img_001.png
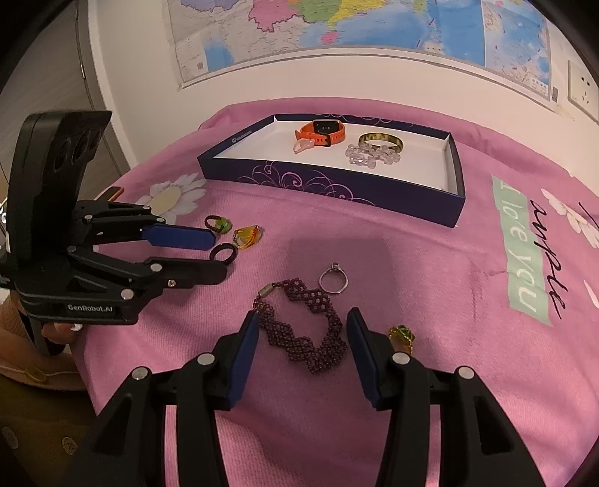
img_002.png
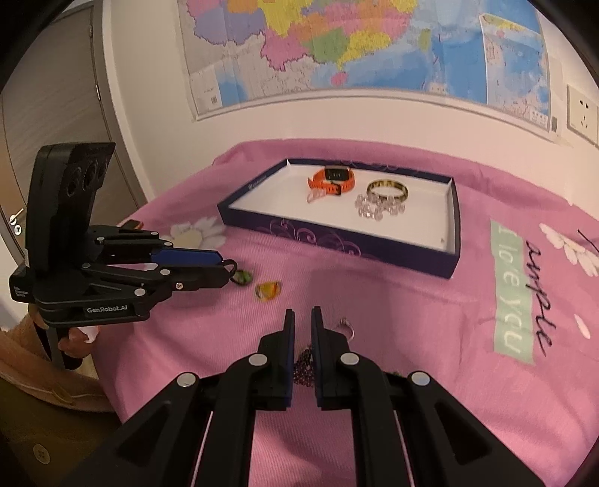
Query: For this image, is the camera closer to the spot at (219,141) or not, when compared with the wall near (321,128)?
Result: no
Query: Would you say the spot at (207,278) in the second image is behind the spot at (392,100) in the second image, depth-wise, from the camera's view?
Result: no
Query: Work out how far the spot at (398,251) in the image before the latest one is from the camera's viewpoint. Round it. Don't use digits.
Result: sixteen centimetres
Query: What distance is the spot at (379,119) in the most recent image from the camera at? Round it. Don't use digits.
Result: thirty-six centimetres
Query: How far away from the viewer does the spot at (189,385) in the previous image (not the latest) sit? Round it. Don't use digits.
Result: six centimetres
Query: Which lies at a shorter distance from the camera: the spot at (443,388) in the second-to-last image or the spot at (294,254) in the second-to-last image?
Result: the spot at (443,388) in the second-to-last image
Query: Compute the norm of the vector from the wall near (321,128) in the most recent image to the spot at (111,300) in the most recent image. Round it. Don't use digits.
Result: forty-nine centimetres
